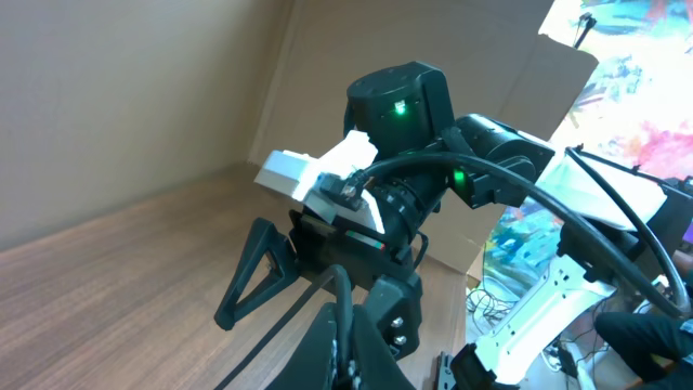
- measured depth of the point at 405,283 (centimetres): 20.8
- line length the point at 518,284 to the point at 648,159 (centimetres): 99.2
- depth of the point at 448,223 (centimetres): 102.7
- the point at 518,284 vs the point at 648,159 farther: point at 518,284
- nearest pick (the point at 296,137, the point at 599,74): point at 296,137
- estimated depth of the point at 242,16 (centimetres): 81.6
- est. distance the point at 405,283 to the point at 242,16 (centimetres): 81.8
